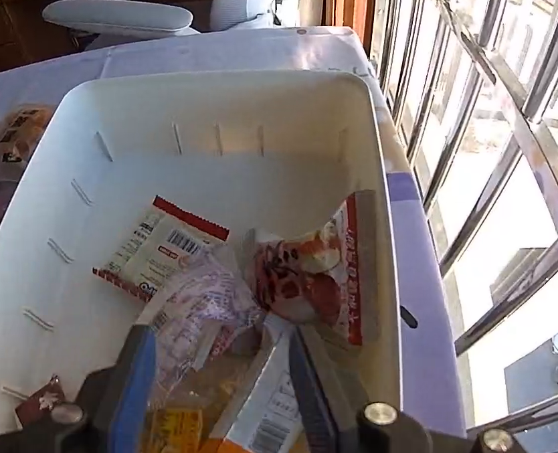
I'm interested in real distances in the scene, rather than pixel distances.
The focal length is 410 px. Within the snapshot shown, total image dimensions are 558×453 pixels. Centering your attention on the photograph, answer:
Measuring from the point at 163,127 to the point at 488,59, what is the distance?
34.0cm

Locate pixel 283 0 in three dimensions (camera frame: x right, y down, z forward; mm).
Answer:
(20, -418, 678)

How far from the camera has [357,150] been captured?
320 millimetres

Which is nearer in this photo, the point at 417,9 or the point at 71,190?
the point at 71,190

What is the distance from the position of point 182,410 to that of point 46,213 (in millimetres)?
180

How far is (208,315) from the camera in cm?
23.0

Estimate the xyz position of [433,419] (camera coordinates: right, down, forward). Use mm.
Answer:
(109, 128, 241)

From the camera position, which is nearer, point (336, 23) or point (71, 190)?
point (71, 190)

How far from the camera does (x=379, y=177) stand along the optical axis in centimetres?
25.1

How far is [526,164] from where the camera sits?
1.109 ft

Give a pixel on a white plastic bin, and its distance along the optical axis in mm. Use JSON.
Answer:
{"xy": [220, 104], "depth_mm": 327}

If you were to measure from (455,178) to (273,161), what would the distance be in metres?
0.294

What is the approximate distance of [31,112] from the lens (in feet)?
1.194

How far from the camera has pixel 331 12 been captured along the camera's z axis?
2.798ft

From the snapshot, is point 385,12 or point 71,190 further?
point 385,12

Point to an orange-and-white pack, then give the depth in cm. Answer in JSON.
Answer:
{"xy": [253, 439], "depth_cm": 17.8}

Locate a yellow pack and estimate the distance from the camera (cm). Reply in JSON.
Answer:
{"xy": [170, 439], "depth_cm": 19.6}

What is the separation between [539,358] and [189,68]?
493mm

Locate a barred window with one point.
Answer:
(554,104)

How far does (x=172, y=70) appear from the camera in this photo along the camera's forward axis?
1.504 ft

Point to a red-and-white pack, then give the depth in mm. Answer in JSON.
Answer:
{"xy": [163, 248], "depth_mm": 289}

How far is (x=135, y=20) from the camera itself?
506 mm
